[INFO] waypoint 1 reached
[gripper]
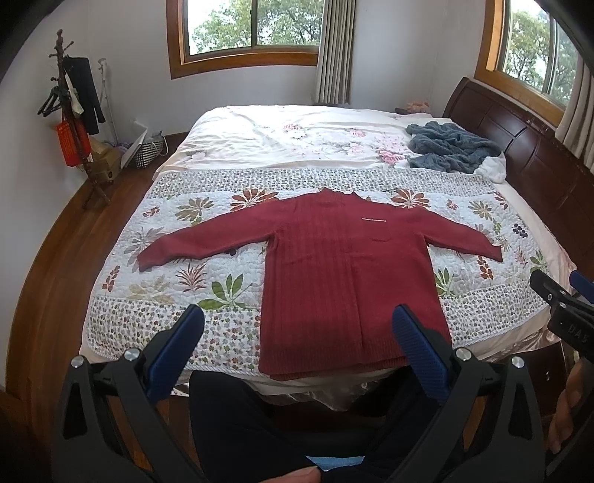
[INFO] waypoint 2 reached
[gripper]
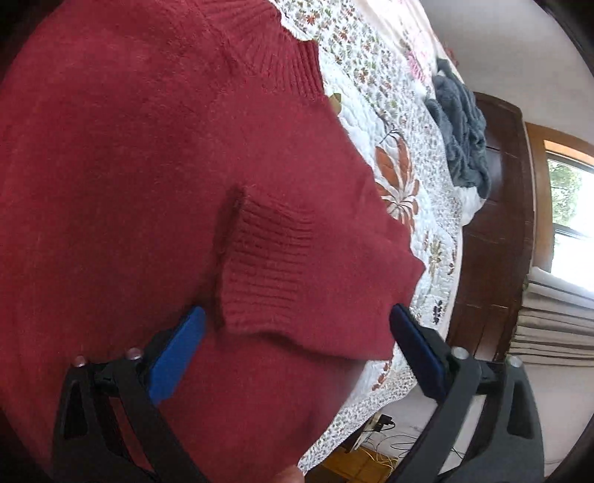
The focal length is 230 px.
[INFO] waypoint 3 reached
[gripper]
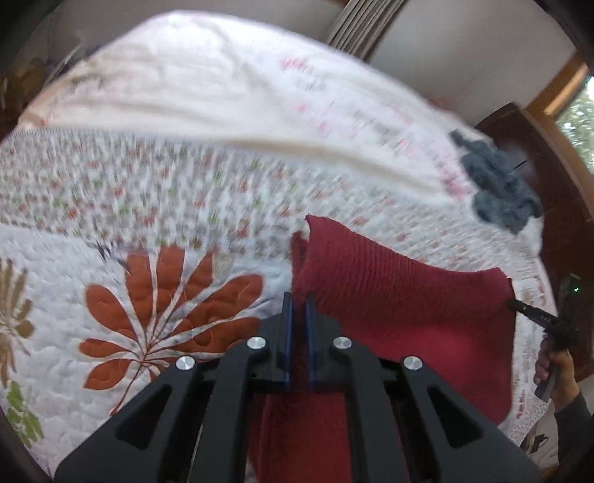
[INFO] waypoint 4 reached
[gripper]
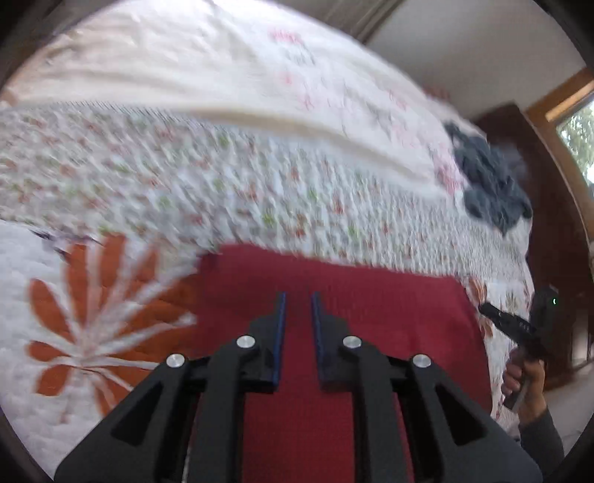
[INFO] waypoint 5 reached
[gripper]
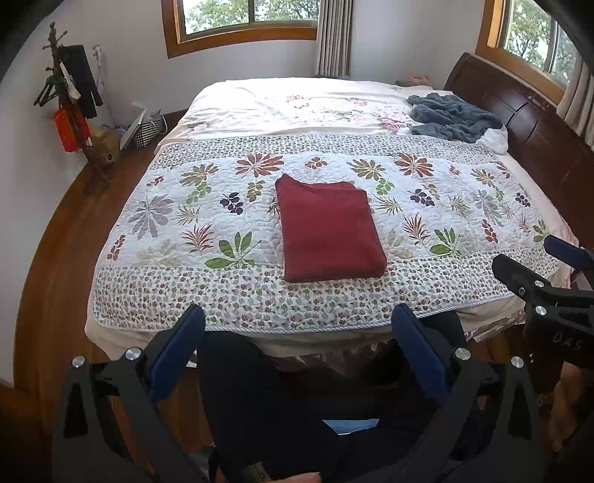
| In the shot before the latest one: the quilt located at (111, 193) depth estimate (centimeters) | 14 |
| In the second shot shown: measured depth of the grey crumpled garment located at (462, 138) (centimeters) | 60 |
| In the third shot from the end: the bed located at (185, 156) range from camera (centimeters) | 24 |
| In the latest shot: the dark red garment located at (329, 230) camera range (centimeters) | 53 |
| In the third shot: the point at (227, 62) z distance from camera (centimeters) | 40 |
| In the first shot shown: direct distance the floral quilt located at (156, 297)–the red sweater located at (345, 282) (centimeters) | 48 |
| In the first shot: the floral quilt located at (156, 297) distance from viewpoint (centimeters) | 49 |
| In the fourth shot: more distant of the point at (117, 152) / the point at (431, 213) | point at (431, 213) |
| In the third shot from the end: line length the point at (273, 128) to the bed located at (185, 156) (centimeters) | 15 |
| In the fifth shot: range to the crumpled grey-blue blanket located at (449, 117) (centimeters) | 96 |
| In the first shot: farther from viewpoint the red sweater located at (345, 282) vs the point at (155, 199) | point at (155, 199) |
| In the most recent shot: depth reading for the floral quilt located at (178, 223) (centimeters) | 58 |
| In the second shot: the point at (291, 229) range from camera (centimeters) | 14 |
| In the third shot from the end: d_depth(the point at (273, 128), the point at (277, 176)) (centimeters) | 5 |
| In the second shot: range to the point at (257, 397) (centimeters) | 14 |
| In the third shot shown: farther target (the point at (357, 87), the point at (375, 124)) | point at (357, 87) |
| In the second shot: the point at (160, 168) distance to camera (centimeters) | 8 |
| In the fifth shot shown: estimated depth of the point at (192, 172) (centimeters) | 72 |
